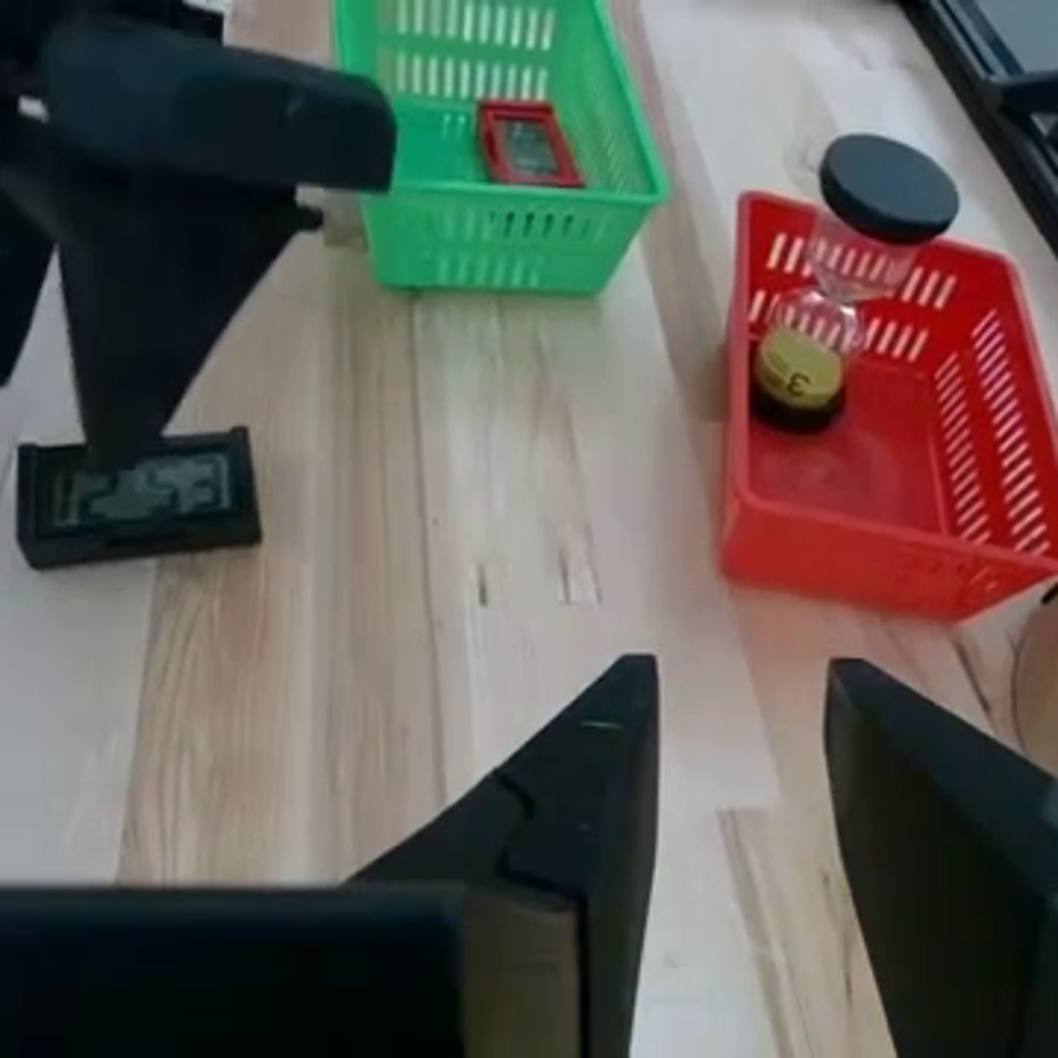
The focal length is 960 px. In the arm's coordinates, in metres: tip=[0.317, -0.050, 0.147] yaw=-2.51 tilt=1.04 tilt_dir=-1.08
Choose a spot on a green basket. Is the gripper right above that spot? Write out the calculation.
Green basket: at (492, 242)
Where the gripper would land: (538, 1006)
Error right in the picture: about -0.043 m
Error up in the picture: about 0.248 m
Picture right, in the arm's axes = (cos(yaw), sin(yaw)) = (cos(-2.51), sin(-2.51)) = (-0.807, -0.590)
Picture up, in the arm's axes = (-sin(yaw), cos(yaw)) = (0.590, -0.807)
Move = error right * picture right + error up * picture up = -0.043 * (-0.807, -0.590) + 0.248 * (0.590, -0.807) = (0.181, -0.175) m
Target = tip + move = (0.317, -0.050) + (0.181, -0.175) = (0.498, -0.225) m
Length of the move = sqrt(0.181^2 + (-0.175)^2) = 0.252 m
Lined up (within 0.02 m)? 0.252 >= 0.02, so no
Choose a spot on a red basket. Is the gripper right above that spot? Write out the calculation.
Red basket: at (889, 398)
Where the gripper would land: (538, 1006)
Error right in the picture: about 0.125 m
Error up in the picture: about 0.237 m
Picture right, in the arm's axes = (cos(yaw), sin(yaw)) = (cos(-2.51), sin(-2.51)) = (-0.807, -0.590)
Picture up, in the arm's axes = (-sin(yaw), cos(yaw)) = (0.590, -0.807)
Move = error right * picture right + error up * picture up = 0.125 * (-0.807, -0.590) + 0.237 * (0.590, -0.807) = (0.039, -0.265) m
Target = tip + move = (0.317, -0.050) + (0.039, -0.265) = (0.356, -0.315) m
Length of the move = sqrt(0.039^2 + (-0.265)^2) = 0.268 m
Lined up (within 0.02 m)? 0.268 >= 0.02, so no
